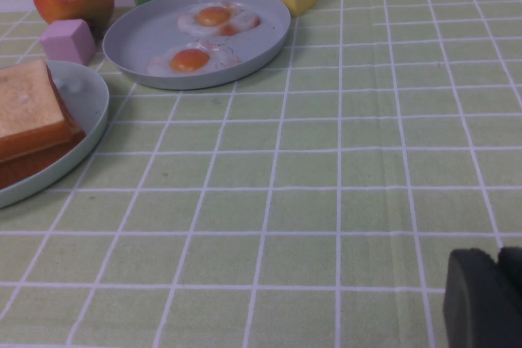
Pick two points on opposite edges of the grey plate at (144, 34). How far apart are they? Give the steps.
True span ≈ 18.6 cm
Opposite edges: (103, 51), (289, 27)
Span in the image = √((289 - 103)² + (51 - 27)²) = 188 px
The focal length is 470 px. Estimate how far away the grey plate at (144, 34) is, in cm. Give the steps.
Distance from the camera = focal length × true span / span in the image = 470 × 18.6 / 188 = 46.5 cm
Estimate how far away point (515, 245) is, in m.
0.278
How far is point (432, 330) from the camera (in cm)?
24.4
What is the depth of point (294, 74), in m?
0.438
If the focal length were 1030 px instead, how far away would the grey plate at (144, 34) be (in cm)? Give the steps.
Distance from the camera = focal length × true span / span in the image = 1030 × 18.6 / 188 = 101.9 cm
